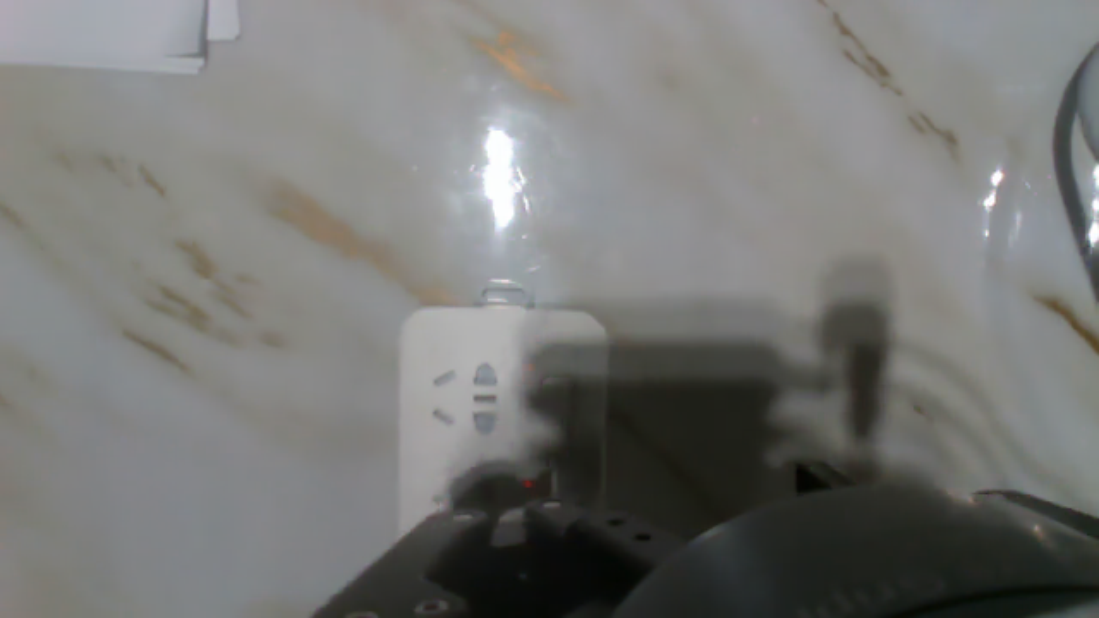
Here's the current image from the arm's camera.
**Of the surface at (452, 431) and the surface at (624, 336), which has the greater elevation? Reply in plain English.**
Of the surface at (452, 431) and the surface at (624, 336), the surface at (452, 431) is higher.

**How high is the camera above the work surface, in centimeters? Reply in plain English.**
The lens's height over the work surface is 29.9cm.

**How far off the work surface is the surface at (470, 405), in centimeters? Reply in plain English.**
Relative to the work surface, the height of the surface at (470, 405) is 2.9cm.

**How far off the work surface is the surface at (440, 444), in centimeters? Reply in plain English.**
Measured up from the work surface, the surface at (440, 444) is at 2.8cm.

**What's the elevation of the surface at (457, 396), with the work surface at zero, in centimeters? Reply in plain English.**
Relative to the work surface, the height of the surface at (457, 396) is 2.9cm.

